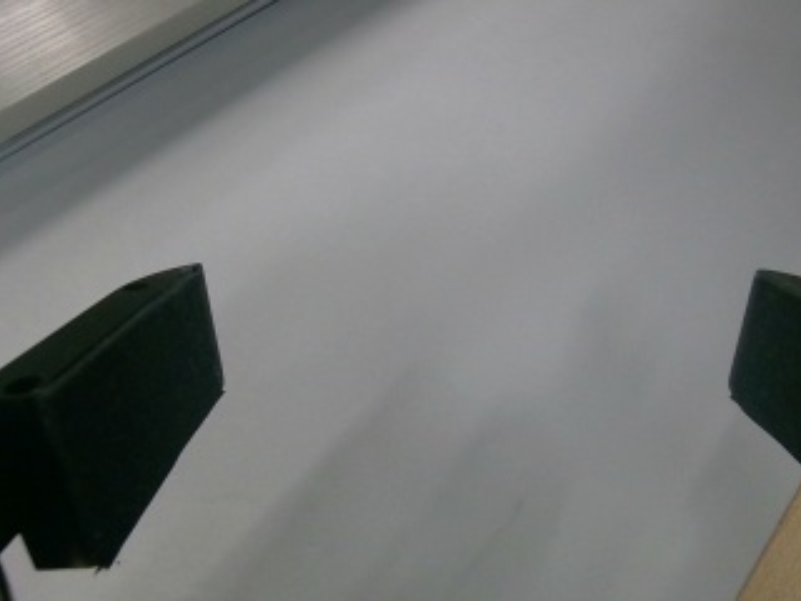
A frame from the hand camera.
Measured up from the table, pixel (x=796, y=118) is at 0 cm.
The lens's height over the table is 13 cm.
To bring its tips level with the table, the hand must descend 3 cm.
